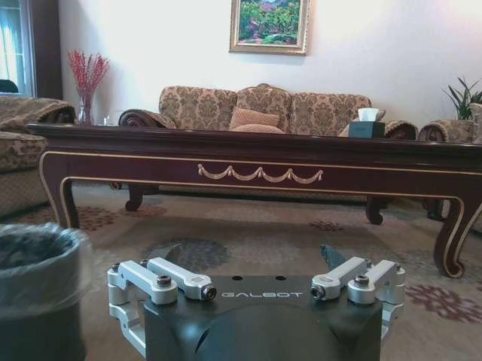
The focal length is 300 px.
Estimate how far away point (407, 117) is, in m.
3.058
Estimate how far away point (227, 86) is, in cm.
313.5
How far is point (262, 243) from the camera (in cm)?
140.6
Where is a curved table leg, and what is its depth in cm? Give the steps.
Pixel: (464, 210)
Edges: (445, 274), (465, 199)
Size in pixels = √((465 − 445)² + (274 − 199)²) = 78 px
Physical size ≈ 30.1 cm
Distance = focal length × physical size ÷ size in pixels = 300 × 30.1 ÷ 78 = 115.8 cm
